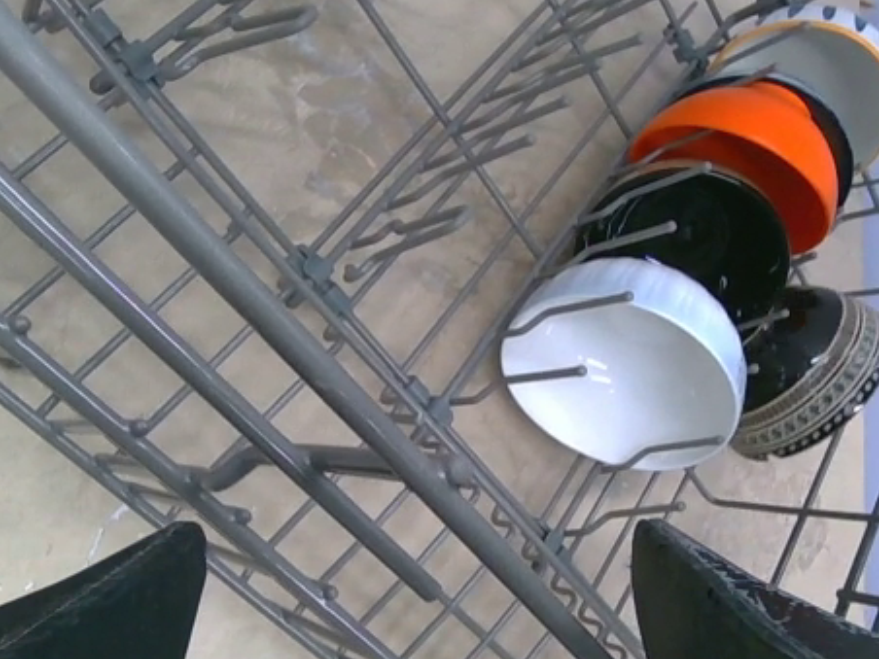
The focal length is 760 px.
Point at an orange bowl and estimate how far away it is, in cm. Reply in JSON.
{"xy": [755, 131], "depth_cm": 36.9}
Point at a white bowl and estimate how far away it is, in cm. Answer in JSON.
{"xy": [662, 356], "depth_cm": 35.7}
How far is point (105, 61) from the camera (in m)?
0.297
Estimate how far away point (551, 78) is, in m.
0.440
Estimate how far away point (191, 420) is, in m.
0.318
